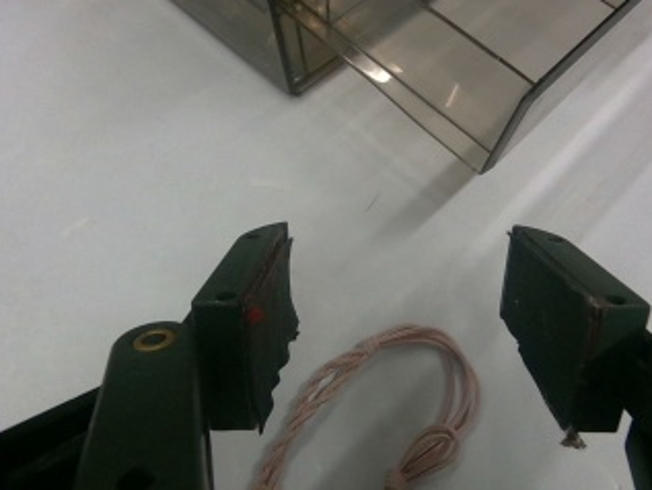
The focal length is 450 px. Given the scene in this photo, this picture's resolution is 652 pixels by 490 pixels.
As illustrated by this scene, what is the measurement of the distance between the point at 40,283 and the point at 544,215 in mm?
163

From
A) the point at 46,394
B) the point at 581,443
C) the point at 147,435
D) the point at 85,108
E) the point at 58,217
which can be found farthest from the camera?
the point at 85,108

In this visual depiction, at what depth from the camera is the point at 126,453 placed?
52 mm

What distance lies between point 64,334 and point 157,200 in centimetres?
5.0

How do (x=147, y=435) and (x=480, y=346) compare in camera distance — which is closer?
(x=147, y=435)

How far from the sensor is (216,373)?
7.3 centimetres

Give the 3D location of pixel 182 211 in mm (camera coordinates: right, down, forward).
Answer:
(-48, -11, 155)

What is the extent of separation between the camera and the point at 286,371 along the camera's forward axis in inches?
5.05

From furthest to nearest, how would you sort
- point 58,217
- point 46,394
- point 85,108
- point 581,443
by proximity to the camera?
point 85,108
point 58,217
point 46,394
point 581,443

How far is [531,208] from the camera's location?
142mm

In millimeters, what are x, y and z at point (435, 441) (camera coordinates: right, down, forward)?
(29, 52, 116)

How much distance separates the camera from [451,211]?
14.4cm

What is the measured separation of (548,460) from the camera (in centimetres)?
11.1

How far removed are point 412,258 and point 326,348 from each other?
1.52 inches

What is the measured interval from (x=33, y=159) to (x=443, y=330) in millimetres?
157

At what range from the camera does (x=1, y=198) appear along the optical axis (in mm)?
164

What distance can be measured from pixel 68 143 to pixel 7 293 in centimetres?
5.9

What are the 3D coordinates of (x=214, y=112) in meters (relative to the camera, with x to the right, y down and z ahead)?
(-0.042, -0.050, 0.172)

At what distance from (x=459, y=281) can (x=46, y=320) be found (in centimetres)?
12.7

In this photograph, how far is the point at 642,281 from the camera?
0.420ft

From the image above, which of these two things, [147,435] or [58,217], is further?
[58,217]

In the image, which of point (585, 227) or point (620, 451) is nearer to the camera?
point (620, 451)

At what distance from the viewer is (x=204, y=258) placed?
0.146 metres
